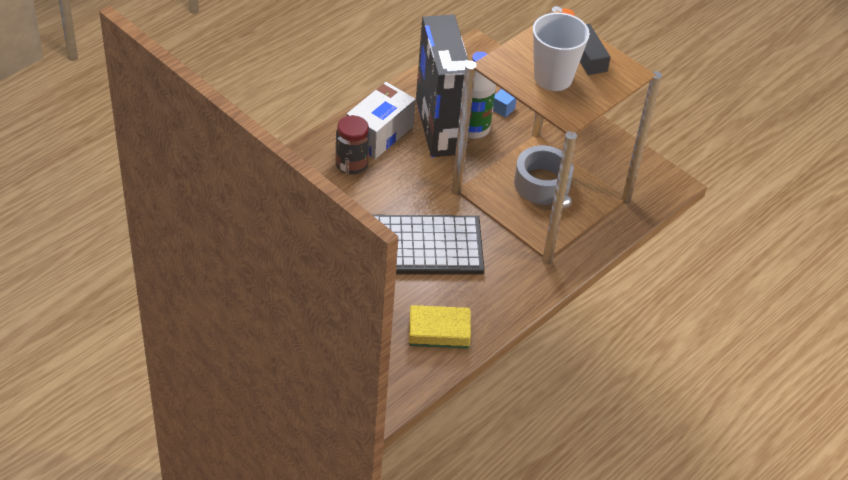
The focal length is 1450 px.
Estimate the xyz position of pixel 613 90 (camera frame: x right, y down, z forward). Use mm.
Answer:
(312, -246, 2392)

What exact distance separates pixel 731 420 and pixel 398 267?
1163 millimetres

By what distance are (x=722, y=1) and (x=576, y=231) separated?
1969 millimetres

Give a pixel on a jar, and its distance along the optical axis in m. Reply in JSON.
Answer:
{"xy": [352, 145], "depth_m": 2.589}

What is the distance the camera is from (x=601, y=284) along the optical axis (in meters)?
3.556

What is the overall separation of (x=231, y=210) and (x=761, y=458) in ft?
5.213

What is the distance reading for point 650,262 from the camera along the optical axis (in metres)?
3.613

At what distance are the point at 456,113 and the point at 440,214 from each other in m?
0.186

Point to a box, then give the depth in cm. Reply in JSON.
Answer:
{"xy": [386, 116], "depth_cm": 265.5}

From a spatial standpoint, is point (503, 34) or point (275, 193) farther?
point (503, 34)

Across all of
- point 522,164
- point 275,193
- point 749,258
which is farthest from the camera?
point 749,258

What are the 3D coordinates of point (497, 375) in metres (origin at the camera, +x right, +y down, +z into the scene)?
(0.170, 0.313, 3.352)

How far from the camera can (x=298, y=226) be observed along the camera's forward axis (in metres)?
2.038

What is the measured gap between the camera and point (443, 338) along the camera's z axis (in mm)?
2382

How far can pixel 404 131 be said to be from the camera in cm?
272.4

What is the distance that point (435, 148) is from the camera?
267.8 cm

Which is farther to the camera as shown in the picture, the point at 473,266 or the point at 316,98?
the point at 316,98

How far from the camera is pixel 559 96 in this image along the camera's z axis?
7.788 feet

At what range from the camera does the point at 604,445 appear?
324.1 centimetres
